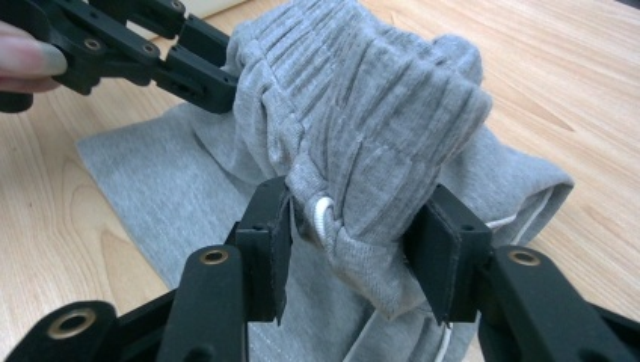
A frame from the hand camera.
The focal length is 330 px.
the white drawstring eyelet near (319, 216) depth value (mm)	88
point (139, 148) range from camera (mm)	198
point (334, 147) distance to camera (mm)	85
